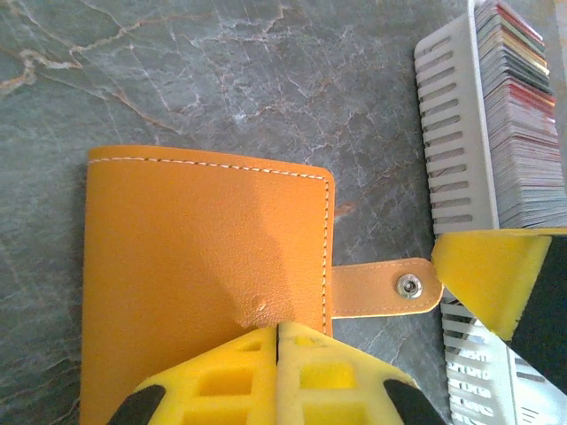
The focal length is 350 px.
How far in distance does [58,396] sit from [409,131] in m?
0.211

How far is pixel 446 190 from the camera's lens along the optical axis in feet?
0.680

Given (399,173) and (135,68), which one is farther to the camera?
(399,173)

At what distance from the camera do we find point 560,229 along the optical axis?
106mm

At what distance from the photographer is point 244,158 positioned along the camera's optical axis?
0.302ft

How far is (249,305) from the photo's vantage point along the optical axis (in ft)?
0.294

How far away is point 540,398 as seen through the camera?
0.174 m

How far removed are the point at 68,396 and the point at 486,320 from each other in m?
0.123

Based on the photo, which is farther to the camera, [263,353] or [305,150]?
[305,150]

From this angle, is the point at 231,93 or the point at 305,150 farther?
the point at 305,150

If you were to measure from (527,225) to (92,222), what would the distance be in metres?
0.200

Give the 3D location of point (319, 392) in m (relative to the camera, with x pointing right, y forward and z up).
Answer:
(0.007, 0.059, -0.031)

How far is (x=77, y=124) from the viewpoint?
0.100 metres

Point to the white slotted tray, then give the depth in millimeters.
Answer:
(452, 133), 202 millimeters

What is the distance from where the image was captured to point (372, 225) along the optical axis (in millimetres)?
181

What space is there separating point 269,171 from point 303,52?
0.094 metres

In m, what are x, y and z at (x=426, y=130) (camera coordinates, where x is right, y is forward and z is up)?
(0.093, 0.220, 0.052)

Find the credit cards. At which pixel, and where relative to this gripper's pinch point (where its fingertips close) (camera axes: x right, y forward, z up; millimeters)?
(523, 133), offset (132, 95, 79)

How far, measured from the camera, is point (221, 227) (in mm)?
89
